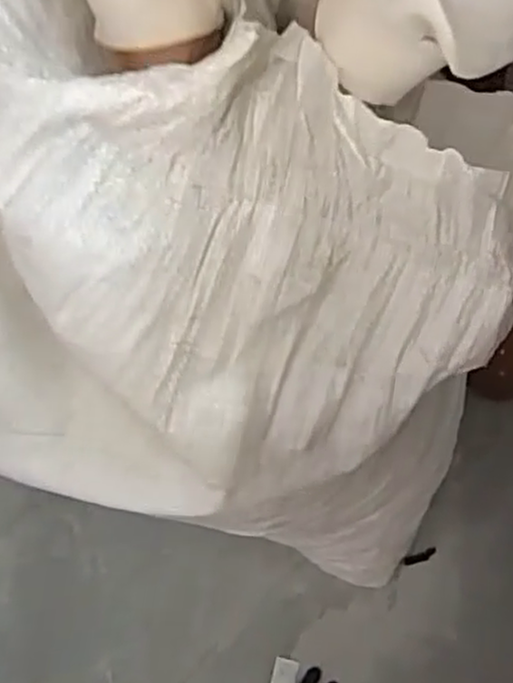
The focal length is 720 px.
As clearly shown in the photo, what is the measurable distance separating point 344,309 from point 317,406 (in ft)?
0.21

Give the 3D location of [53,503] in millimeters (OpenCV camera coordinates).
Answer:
(-202, 163, 741)

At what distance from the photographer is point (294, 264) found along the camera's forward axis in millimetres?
389

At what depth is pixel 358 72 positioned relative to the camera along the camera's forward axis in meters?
0.32

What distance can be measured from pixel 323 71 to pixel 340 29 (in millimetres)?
20

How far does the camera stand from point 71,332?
0.38 metres

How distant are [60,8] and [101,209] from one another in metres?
0.12

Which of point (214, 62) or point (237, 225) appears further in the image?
point (237, 225)

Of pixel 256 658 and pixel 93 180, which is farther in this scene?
pixel 256 658

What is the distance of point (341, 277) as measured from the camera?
1.280ft

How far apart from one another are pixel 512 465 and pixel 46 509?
18.42 inches

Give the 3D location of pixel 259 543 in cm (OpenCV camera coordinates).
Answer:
(0.4, 20.0, 70.4)

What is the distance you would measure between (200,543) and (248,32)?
1.653 ft

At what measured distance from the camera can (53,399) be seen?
0.46 meters

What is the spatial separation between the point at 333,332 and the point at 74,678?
49.6 centimetres

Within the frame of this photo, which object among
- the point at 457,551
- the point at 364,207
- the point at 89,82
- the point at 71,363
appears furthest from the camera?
the point at 457,551

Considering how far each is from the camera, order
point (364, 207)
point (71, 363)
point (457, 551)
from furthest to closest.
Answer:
point (457, 551)
point (71, 363)
point (364, 207)

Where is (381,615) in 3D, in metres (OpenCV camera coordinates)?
(0.122, 0.268, 0.683)

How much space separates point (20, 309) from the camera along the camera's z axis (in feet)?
1.45

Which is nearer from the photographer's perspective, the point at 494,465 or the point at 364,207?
the point at 364,207

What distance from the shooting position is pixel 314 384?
1.378 feet

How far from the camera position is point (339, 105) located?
33.0 centimetres

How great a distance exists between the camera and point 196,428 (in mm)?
409
